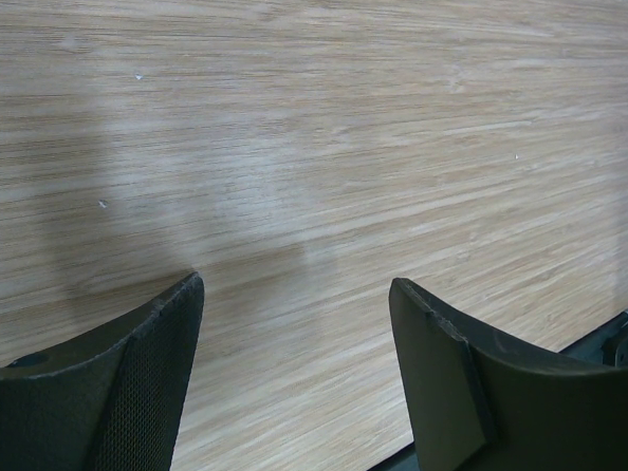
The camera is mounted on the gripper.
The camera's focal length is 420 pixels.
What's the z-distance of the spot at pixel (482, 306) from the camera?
24.6 centimeters
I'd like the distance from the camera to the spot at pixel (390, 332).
20.8 centimeters
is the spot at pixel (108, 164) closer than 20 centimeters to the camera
yes
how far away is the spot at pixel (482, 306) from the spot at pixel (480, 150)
9.1 centimeters
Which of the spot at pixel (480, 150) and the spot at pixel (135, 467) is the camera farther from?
the spot at pixel (480, 150)
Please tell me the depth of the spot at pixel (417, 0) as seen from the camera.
18.9 centimeters
